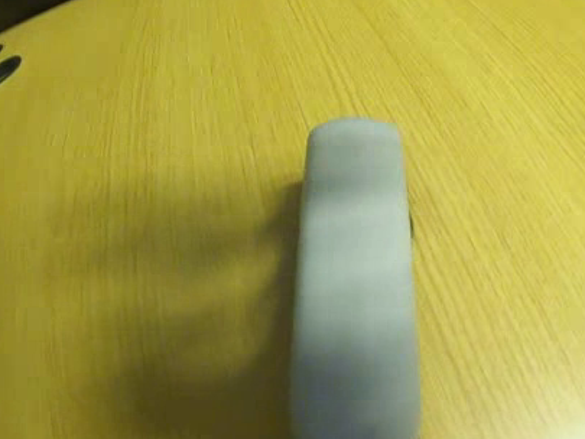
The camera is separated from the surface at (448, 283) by 7.1 inches.
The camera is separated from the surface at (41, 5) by 15.4 inches.
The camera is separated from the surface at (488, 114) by 9.0 inches.
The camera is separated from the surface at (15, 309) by 8.3 inches.
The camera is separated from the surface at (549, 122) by 8.7 inches.
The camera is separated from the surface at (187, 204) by 8.9 inches.
